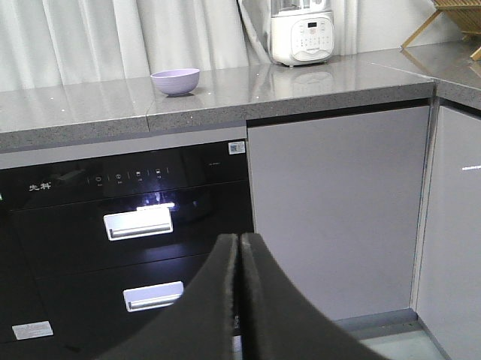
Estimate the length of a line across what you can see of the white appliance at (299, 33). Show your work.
Real size ~ 21.2 cm
Opposite edges: (270, 33), (334, 33)
Size in pixels = 334 - 270 = 64 px
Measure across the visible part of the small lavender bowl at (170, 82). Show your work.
Real size ~ 11.9 cm
Opposite edges: (155, 85), (198, 79)
Size in pixels = sqrt((198 - 155)**2 + (85 - 79)**2) = 43 px
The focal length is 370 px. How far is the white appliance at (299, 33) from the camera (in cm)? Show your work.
Depth = focal length * real size / size in pixels = 370 * 21.2 / 64 = 122.6 cm
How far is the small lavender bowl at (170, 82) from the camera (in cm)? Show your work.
Depth = focal length * real size / size in pixels = 370 * 11.9 / 43 = 102.4 cm
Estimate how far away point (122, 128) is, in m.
0.865
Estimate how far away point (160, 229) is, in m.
0.997
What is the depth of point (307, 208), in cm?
104.0
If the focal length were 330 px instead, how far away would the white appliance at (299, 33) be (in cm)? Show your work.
Depth = focal length * real size / size in pixels = 330 * 21.2 / 64 = 109.3 cm
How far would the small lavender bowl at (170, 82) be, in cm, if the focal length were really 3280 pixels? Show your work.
Depth = focal length * real size / size in pixels = 3280 * 11.9 / 43 = 907.7 cm
